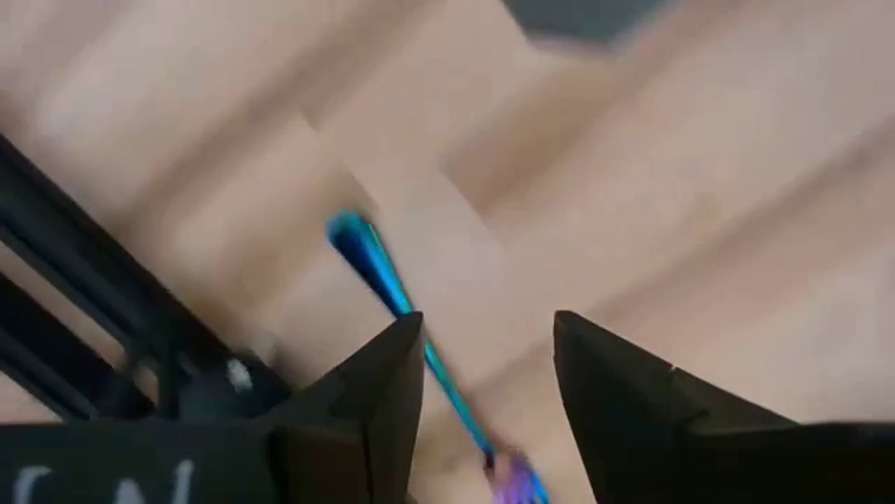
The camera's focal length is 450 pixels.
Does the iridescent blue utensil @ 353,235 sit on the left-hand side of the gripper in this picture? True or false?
True
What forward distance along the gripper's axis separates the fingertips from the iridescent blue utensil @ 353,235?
Approx. 3.7 in
